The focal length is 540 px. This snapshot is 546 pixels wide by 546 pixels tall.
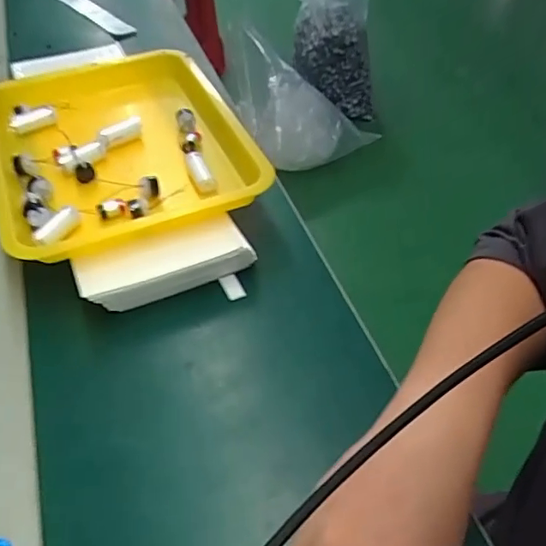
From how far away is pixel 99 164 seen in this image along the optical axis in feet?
2.017

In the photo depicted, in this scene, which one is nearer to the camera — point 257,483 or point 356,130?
point 257,483

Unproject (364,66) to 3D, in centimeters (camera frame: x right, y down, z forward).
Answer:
(37.8, -84.2, 226.7)

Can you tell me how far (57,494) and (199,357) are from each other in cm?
15.6

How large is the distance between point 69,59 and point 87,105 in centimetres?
11.3

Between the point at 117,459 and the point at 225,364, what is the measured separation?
0.393 feet

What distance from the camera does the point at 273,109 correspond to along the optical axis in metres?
1.973

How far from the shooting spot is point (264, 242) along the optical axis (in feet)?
1.876

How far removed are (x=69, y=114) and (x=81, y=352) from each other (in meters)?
0.349

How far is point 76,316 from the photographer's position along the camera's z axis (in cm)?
49.8

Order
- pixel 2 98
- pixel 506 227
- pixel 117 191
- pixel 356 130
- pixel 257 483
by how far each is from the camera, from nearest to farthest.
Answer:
pixel 257 483 → pixel 506 227 → pixel 117 191 → pixel 2 98 → pixel 356 130

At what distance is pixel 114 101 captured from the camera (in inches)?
28.73

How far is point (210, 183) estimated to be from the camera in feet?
1.861

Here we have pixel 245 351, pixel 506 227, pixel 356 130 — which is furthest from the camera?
pixel 356 130

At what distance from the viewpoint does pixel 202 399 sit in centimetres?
45.6

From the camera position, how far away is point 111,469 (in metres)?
0.418

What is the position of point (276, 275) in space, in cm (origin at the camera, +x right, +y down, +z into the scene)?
(0.4, 0.3, 56.1)

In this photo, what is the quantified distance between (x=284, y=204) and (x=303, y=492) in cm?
31.6

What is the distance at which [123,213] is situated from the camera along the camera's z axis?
21.57 inches

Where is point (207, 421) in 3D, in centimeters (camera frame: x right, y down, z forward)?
(-5.4, 12.3, 43.9)

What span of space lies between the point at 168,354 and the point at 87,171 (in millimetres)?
226

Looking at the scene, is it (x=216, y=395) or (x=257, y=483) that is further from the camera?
(x=216, y=395)

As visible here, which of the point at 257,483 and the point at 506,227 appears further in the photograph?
the point at 506,227
